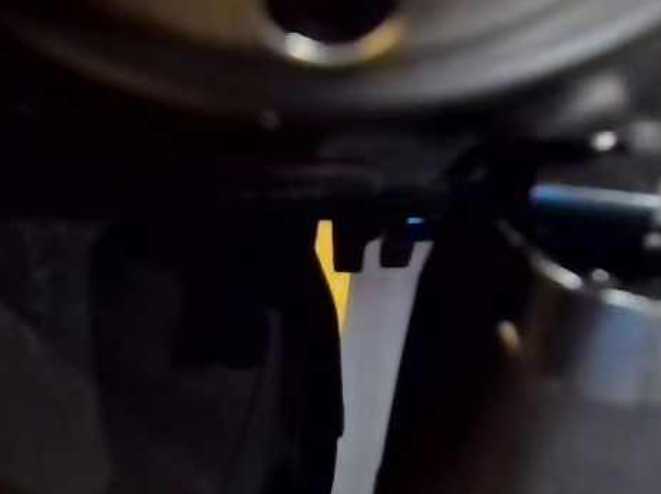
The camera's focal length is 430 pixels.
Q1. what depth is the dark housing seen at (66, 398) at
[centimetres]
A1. 7.0 cm

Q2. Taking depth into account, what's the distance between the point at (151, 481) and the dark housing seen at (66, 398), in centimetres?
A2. 3.2 cm

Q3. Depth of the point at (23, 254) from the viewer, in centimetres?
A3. 6.2 cm

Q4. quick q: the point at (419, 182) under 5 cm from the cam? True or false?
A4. False

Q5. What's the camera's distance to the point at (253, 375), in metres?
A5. 0.097 m

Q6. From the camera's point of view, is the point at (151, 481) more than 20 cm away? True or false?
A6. False

